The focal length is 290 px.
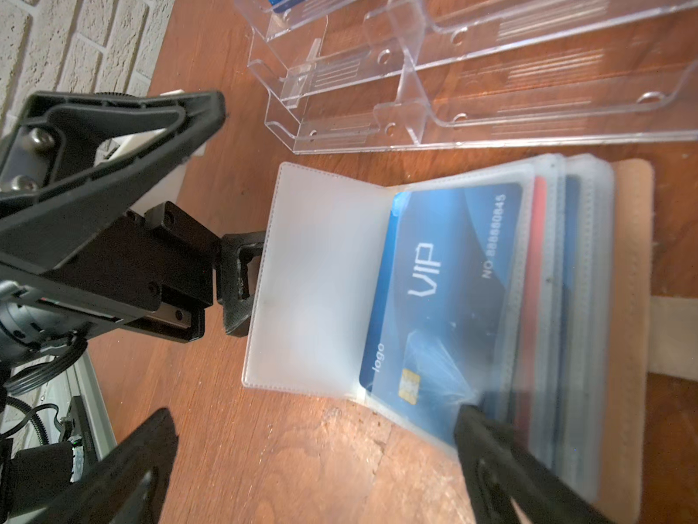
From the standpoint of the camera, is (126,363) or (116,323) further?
(126,363)

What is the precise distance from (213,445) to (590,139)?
0.269 meters

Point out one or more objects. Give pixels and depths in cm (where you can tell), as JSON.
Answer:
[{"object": "empty sleeve page", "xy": [311, 282], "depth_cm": 13.0}, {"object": "tan card holder", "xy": [634, 273], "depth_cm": 10.3}, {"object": "blue credit card", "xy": [448, 291], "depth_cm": 10.8}, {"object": "clear acrylic tiered rack", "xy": [502, 91]}]

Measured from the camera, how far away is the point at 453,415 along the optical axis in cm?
10.1

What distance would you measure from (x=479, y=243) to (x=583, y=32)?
3.42 inches

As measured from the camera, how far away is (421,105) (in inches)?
6.02

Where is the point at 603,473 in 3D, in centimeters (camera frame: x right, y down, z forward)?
(7.6, 6.0, 10.0)

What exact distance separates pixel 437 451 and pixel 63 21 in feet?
2.367

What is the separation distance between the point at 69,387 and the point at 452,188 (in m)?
0.630

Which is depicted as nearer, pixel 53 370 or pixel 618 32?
pixel 618 32

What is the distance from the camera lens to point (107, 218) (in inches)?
3.80

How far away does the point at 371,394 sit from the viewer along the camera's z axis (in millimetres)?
127

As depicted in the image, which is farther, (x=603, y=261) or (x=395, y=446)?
(x=395, y=446)

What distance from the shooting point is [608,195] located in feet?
0.319

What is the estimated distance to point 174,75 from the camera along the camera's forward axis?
0.385 meters

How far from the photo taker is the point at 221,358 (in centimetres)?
22.1

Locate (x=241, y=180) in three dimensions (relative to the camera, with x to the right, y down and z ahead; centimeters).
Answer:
(-9.5, -6.6, 24.4)

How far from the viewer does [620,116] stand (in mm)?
110
